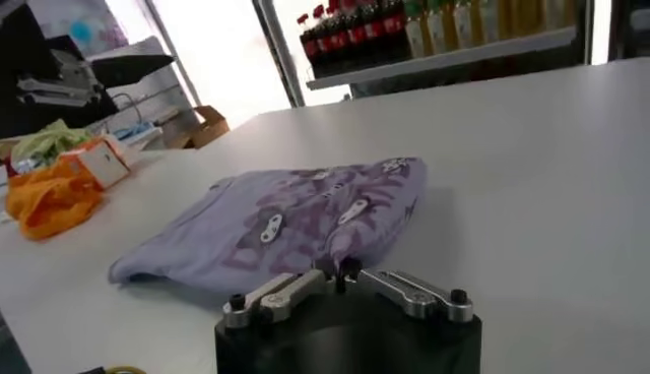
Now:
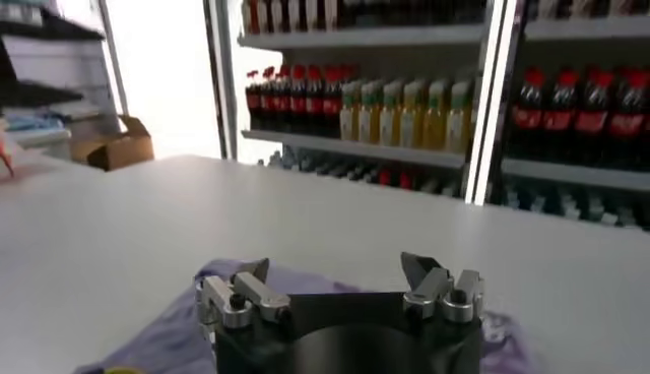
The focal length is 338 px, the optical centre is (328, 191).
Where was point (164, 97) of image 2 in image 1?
[227, 79]
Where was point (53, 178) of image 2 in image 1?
[155, 166]
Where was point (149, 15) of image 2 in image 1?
[193, 3]
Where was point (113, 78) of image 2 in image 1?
[180, 76]
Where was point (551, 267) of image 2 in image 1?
out of view
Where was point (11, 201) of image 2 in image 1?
[130, 191]
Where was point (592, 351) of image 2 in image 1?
out of view
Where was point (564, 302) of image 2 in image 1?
out of view
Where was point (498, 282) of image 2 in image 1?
out of view
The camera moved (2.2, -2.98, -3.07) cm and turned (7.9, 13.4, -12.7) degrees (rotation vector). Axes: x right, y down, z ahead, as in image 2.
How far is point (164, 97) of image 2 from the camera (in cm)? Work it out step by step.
Match in image 1: (227, 79)
Lens distortion: small
Corrected for the turn = (227, 79) rotated by (-7.9, -13.4, 12.7) degrees = (164, 92)
Shift in y = 92 - 97 = -5 px, too small to triangulate
Depth by eye ≈ 251.8 cm
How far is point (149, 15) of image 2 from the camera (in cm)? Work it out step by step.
Match in image 1: (193, 3)
Lens distortion: small
Corrected for the turn = (193, 3) rotated by (-7.9, -13.4, 12.7) degrees = (149, 9)
Shift in y = 9 - 15 = -6 px, too small to triangulate
Depth by eye ≈ 227.8 cm
